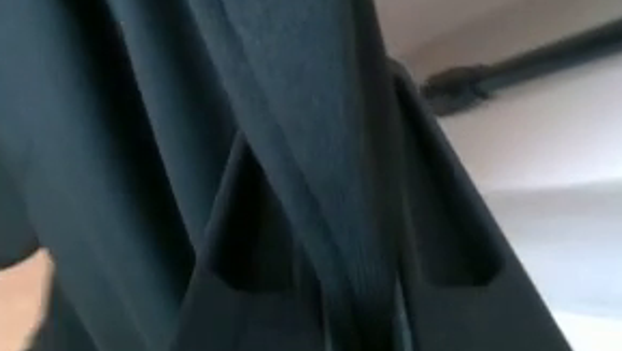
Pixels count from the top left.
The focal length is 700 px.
the point at (1, 328) vs the point at (620, 110) farther	point at (1, 328)
the point at (612, 255) range from camera (inches)	26
the point at (586, 147) distance from viewpoint (inches)	27
farther target (the point at (437, 37), the point at (528, 143))	point at (437, 37)
distance the point at (437, 37) to the point at (586, 147) (inches)	10
the point at (558, 123) z distance from camera (inches)	27
the point at (612, 255) / the point at (620, 110) distance (inches)	6
